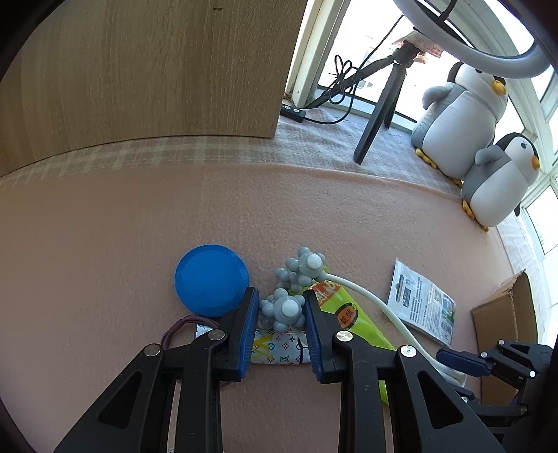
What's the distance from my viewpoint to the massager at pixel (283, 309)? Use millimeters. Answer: From where the picture was taken, the massager at pixel (283, 309) is about 104 millimeters away.
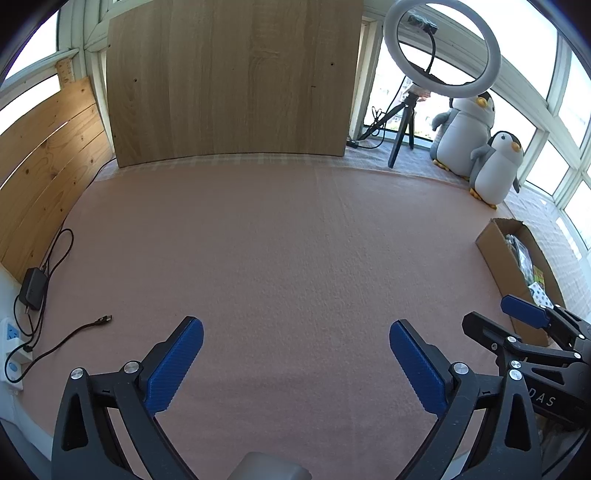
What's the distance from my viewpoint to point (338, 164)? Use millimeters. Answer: From where the picture was taken, point (338, 164) is about 445 millimeters away.
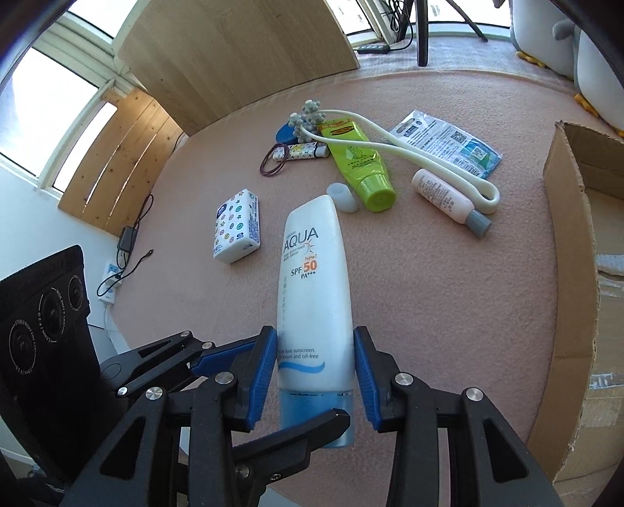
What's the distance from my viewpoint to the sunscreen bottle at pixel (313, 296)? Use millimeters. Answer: From where the picture was taken, the sunscreen bottle at pixel (313, 296) is about 121 millimeters away.
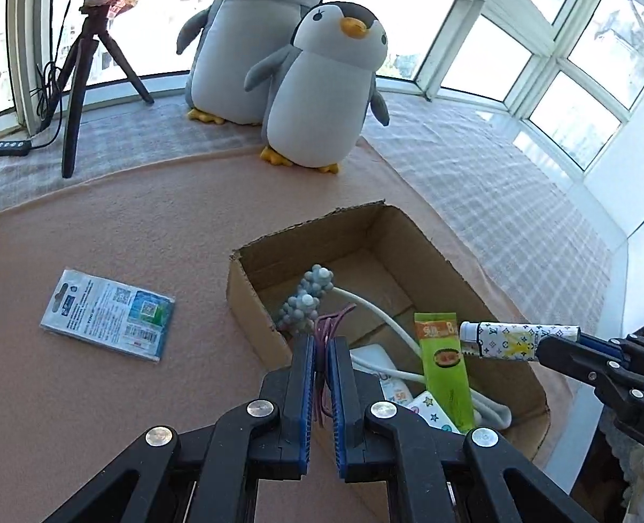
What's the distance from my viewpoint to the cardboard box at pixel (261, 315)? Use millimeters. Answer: From where the picture was taken, the cardboard box at pixel (261, 315) is about 200 millimeters away.
